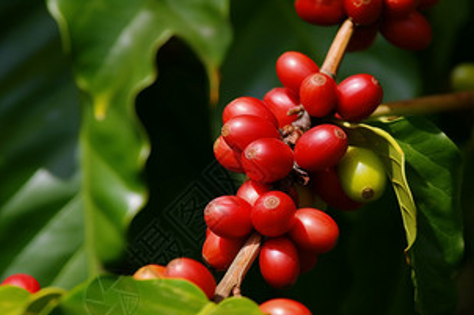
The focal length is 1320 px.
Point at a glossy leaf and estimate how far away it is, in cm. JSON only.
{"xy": [432, 213], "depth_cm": 37.1}
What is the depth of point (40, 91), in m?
0.512
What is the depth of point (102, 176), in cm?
48.1
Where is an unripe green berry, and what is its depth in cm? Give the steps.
Position in the image: (361, 174)
Opposite edges: (350, 146), (371, 199)
Apparent size = sqrt((371 - 350)^2 + (199 - 146)^2) = 57 px
Actual size ≈ 1.5 cm
Depth = focal length * actual size / apparent size = 1320 * 1.5 / 57 = 34.7 cm
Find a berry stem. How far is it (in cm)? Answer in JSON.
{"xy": [443, 102], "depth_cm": 41.7}
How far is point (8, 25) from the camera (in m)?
0.520
